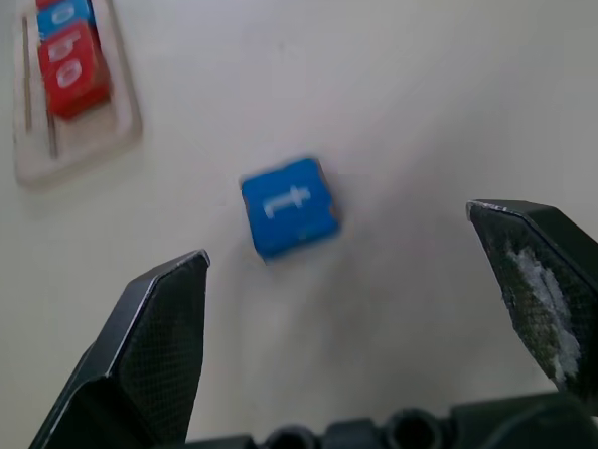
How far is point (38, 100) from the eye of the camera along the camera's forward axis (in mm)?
186

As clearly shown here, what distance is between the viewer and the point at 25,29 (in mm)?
210

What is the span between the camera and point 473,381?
0.105 meters

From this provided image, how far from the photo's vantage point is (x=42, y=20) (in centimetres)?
20.1

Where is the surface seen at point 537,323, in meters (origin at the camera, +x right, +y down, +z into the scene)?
(0.045, 0.019, 0.075)

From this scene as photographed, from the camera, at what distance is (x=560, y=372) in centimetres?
6.9

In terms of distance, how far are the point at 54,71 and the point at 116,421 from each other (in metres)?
0.176

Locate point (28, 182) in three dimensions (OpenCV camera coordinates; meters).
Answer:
(-0.113, -0.018, 0.165)

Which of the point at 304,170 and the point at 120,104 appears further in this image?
the point at 120,104

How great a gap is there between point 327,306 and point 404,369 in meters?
0.029

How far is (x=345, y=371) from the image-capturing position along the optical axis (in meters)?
0.116

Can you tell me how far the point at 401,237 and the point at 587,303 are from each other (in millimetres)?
73

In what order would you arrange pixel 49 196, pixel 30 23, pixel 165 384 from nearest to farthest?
1. pixel 165 384
2. pixel 49 196
3. pixel 30 23

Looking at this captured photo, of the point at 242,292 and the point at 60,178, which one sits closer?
the point at 242,292

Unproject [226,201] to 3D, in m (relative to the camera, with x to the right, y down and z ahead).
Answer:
(-0.027, -0.008, 0.147)

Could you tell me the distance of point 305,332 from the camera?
0.123 metres

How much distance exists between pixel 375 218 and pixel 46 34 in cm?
18.6

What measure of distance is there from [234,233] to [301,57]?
9.1 cm

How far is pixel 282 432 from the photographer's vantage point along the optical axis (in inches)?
2.35

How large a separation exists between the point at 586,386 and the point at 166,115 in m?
0.169

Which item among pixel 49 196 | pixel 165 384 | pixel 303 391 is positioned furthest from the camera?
pixel 49 196

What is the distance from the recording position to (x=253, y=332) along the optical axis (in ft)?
0.408

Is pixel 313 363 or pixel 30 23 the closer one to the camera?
pixel 313 363
